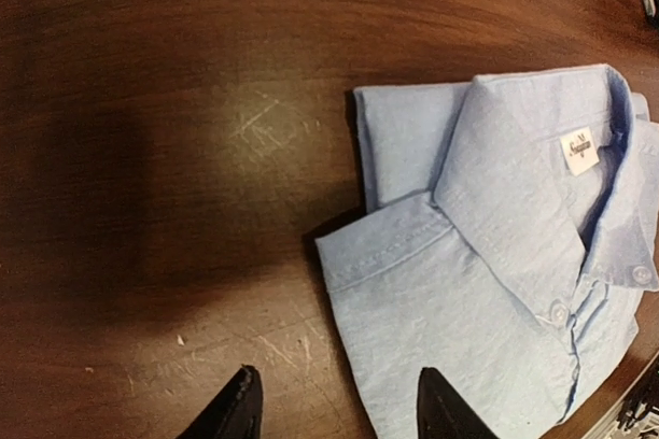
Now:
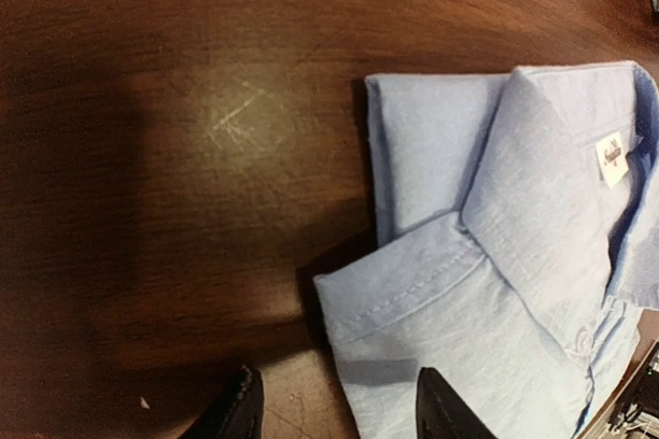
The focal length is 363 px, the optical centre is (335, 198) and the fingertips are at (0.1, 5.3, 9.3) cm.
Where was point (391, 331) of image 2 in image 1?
[375, 281]
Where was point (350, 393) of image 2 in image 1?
[345, 337]
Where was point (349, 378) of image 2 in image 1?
[343, 322]
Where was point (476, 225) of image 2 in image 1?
[443, 201]
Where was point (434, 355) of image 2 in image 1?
[411, 304]
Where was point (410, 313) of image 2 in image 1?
[389, 267]
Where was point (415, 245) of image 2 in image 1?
[393, 215]
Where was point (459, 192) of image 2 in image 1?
[431, 176]
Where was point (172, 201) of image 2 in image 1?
[212, 180]
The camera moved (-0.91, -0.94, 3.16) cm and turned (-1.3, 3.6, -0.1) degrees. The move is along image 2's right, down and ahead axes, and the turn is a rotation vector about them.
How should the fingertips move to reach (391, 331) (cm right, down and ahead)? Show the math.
Same point in image 1: (375, 281)
Lens distortion: small
Without the rotation = (375, 281) rotated by (1.3, -3.6, 0.1) degrees = (352, 272)
Disparity in y = 272 - 331 = -59 px
Pixels from centre = 272 - 198 = 74 px
Depth = (focal length · move down - pixels from centre · move ahead) / disparity = (363 · (-0.94) - 74 · 3.16) / (-59) = (-341.22 - 233.84) / (-59) = -575.06 / (-59) = 9.7 cm
Right of the camera ≈ 1.6 cm
Down from the camera ≈ 3.8 cm
From the fingertips = (right, down, depth) - fingertips = (1.6, 3.8, 9.7) - (0.1, 5.3, 9.3) = (1.5, -1.5, 0.4) cm
Would the fingertips close on that exact spot? maybe
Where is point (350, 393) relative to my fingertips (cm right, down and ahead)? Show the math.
Same point in image 1: (345, 337)
Lens distortion: too large to triangulate
Depth ≈ 9.6 cm
Right of the camera ≈ 0.4 cm
Down from the camera ≈ 5.7 cm
From the fingertips = (right, down, depth) - fingertips = (0.4, 5.7, 9.6) - (0.1, 5.3, 9.3) = (0.3, 0.4, 0.3) cm
Would the fingertips close on that exact spot? yes
